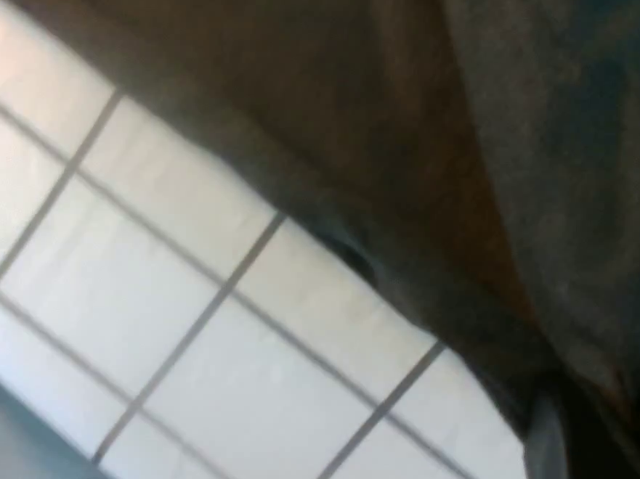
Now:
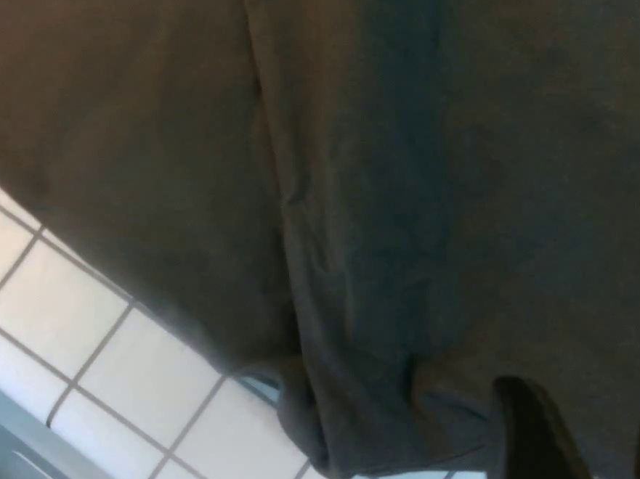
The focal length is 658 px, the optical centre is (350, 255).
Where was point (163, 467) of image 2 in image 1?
[126, 426]
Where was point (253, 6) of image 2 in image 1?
out of view
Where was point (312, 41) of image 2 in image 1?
out of view
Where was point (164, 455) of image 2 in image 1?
[128, 408]
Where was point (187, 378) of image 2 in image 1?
[160, 295]
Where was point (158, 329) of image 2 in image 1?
[113, 211]
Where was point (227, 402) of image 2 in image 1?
[223, 338]
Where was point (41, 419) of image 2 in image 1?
out of view
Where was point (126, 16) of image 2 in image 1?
out of view
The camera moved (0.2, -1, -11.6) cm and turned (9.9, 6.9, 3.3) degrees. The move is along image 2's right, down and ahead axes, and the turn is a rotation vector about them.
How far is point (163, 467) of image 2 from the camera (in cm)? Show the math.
In image 1: (126, 426)
Lens distortion: small
Corrected for the turn = (126, 426) rotated by (-9.9, -6.9, -3.3) degrees = (30, 584)
Parallax in x = 30 - 163 = -133 px
Pixels from centre = 30 - 350 = -320 px
Depth = (focal length · move right - pixels from centre · move ahead) / parallax = (658 · 0.2 - (-320) · (-11.6)) / (-133) = (131.6 - 3712) / (-133) = -3580.4 / (-133) = 26.9 cm
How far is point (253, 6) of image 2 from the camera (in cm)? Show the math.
In image 1: out of view, so can't triangulate
Estimated depth ≈ 25.7 cm
